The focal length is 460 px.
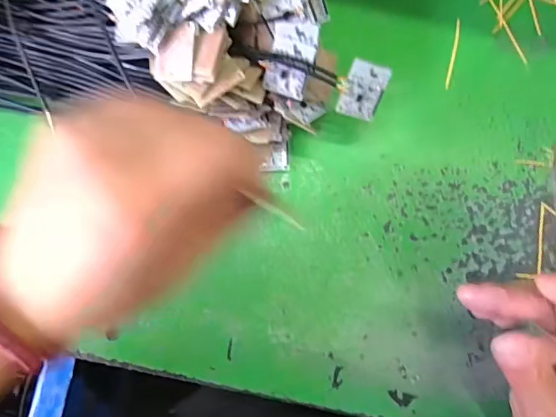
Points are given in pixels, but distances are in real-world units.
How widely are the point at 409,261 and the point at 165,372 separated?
0.595 feet

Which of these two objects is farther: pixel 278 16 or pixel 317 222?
pixel 317 222

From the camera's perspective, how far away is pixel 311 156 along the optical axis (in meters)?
0.320

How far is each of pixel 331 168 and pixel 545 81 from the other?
0.170 meters

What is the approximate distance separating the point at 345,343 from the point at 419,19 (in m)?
0.237

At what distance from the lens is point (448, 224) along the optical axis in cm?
31.6

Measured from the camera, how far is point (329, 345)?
31.0cm

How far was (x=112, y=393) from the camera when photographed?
1.646ft

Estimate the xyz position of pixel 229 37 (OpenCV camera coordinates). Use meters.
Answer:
(-0.028, -0.100, 0.270)

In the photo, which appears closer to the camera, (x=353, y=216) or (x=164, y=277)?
(x=164, y=277)

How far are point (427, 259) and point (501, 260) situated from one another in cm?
5.1

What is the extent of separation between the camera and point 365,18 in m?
0.334

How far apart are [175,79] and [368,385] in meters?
0.232

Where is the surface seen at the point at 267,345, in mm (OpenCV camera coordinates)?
(-7, 92, 310)

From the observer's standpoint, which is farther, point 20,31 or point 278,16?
point 20,31

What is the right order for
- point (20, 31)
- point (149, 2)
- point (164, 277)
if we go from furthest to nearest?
point (20, 31) → point (149, 2) → point (164, 277)

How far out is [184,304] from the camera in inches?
12.27

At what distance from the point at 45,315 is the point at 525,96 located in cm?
32.7

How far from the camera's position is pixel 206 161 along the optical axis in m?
0.160

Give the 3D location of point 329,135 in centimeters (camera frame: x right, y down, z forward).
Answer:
(3.6, -5.1, 32.2)

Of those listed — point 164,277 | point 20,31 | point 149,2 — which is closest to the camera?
point 164,277

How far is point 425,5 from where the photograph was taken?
335mm

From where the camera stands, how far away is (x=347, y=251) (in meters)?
0.315
